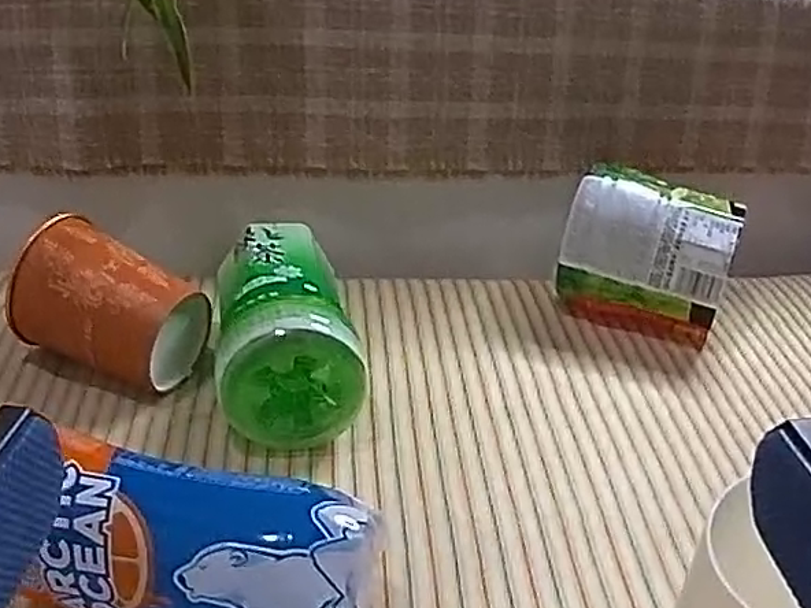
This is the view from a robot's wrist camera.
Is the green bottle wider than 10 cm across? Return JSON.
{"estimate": false}
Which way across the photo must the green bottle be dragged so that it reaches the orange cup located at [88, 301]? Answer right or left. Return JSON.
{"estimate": "left"}
